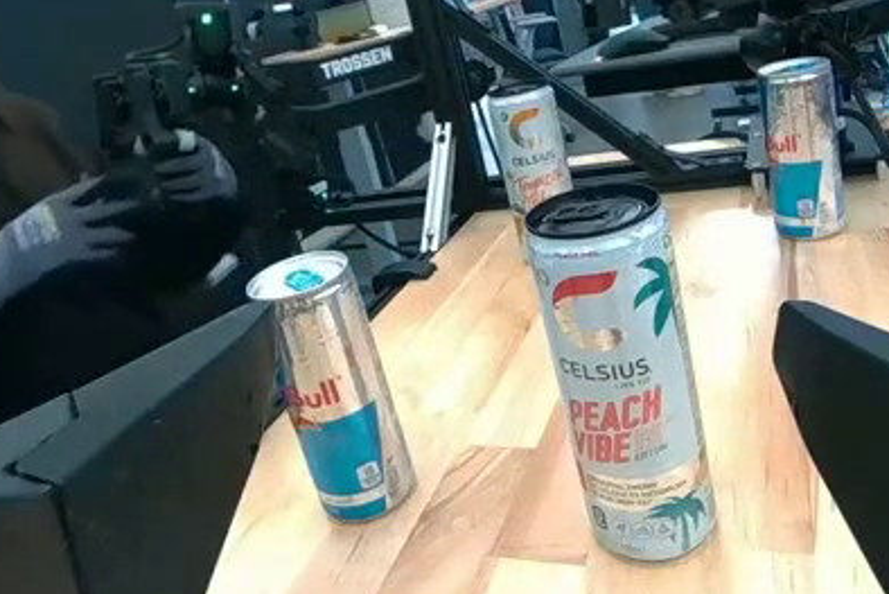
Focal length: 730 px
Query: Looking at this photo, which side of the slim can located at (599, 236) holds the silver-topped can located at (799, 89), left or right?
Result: Right.
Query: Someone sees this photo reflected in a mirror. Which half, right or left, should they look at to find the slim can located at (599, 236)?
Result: Left.
